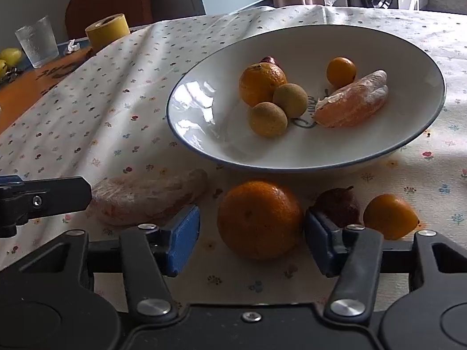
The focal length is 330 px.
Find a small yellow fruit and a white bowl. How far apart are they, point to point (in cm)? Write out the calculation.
Small yellow fruit: pixel (267, 119), depth ≈ 22.9 cm
White bowl: pixel (206, 107), depth ≈ 26.5 cm
Gap in the image plane ≈ 4.9 cm
Depth gap = 26.5 - 22.9 = 3.6 cm
Distance = √(gap in the image plane² + depth gap²) = √(4.9² + 3.6²) = 6.1 cm
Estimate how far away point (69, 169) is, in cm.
26.4
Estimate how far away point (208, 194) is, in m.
0.209
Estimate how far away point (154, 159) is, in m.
0.252
